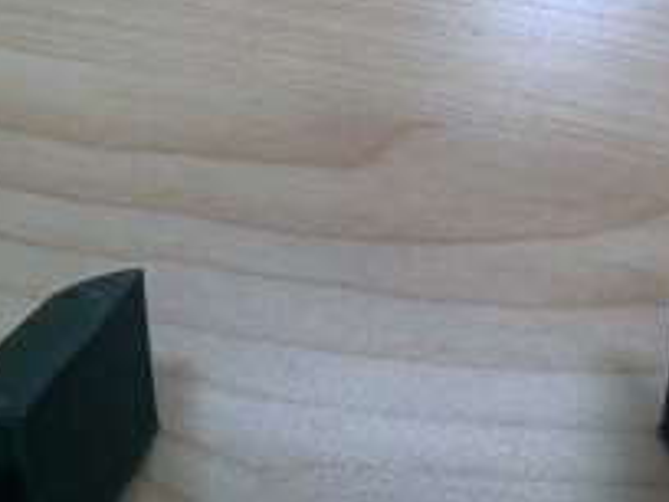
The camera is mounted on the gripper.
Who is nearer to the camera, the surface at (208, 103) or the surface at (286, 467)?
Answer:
The surface at (286, 467)
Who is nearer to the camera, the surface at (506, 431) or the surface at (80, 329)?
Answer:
The surface at (80, 329)
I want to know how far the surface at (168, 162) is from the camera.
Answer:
~5.1 inches
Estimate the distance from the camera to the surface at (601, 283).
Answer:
~4.5 inches
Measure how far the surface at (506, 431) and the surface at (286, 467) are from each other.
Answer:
~1.3 inches
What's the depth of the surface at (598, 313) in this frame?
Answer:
~4.4 inches
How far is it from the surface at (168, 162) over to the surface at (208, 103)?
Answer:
~0.6 inches
